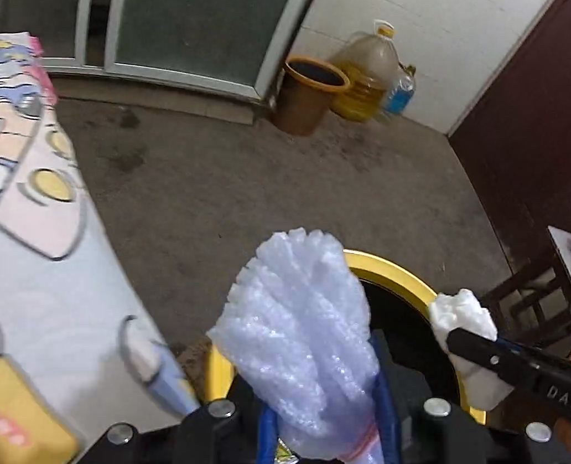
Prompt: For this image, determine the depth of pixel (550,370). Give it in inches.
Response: 4.8 in.

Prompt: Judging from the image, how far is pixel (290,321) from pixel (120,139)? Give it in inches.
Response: Roughly 45.3 in in a straight line.

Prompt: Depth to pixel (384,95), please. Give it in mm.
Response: Pixel (384,95) sits about 1555 mm away.

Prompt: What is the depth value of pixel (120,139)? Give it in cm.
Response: It's roughly 103.3 cm from the lens.

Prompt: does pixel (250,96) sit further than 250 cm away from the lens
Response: No

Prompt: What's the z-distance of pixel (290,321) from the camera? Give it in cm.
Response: It's about 9.4 cm away.

